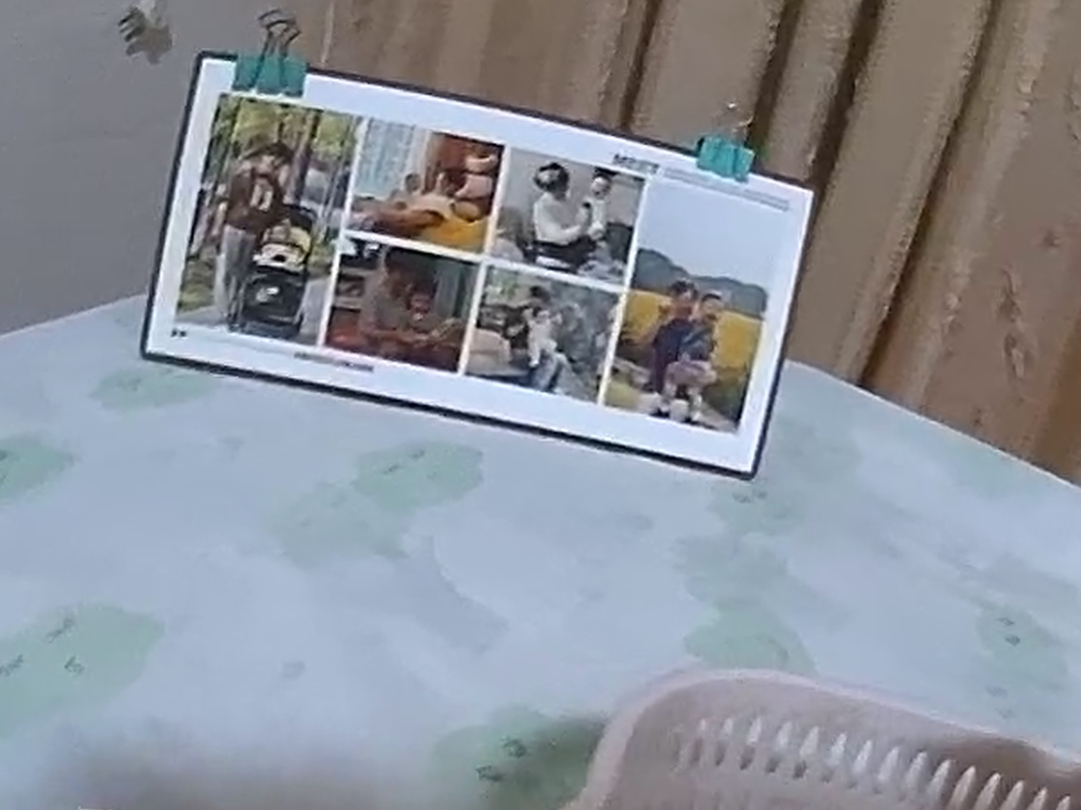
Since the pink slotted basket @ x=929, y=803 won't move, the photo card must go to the right in the image to meet it.
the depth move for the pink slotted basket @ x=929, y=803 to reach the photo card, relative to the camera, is farther
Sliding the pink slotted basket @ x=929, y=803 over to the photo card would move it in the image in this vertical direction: up.
